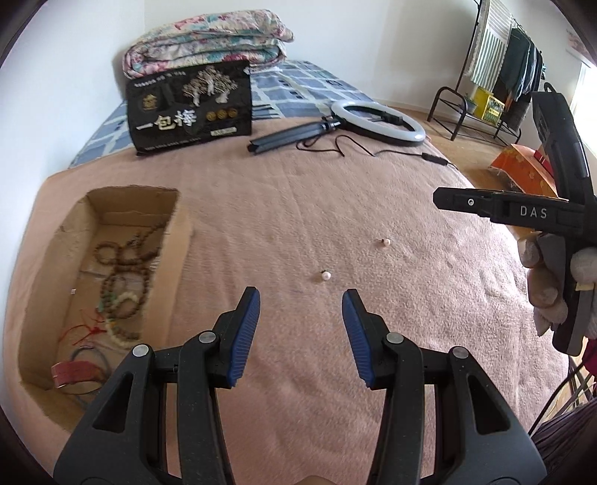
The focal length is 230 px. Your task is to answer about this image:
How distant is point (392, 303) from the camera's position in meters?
0.233

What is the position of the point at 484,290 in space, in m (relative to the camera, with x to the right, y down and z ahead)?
(0.272, 0.079, 0.249)

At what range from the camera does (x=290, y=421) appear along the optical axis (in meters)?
0.153

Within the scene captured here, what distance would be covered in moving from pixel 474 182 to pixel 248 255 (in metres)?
1.542

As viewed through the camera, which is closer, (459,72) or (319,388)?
(319,388)

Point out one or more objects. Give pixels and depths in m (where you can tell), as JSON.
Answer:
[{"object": "cardboard box", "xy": [55, 261]}, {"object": "black snack bag", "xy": [190, 108], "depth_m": 0.346}]

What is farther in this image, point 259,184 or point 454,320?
point 259,184

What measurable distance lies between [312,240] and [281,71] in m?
1.053

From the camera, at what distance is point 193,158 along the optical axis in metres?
0.367

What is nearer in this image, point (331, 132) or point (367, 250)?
point (367, 250)

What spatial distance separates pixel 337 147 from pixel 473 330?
0.394 metres

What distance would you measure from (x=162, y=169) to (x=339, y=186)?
30.8 cm

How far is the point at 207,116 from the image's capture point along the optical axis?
0.365 metres

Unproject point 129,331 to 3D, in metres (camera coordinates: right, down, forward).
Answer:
(-0.175, 0.098, 0.175)

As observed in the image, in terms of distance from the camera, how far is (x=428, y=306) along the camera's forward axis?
0.232m

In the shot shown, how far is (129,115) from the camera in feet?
0.972

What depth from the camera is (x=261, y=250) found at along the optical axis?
0.858ft

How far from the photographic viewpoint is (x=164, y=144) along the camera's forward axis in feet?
1.187
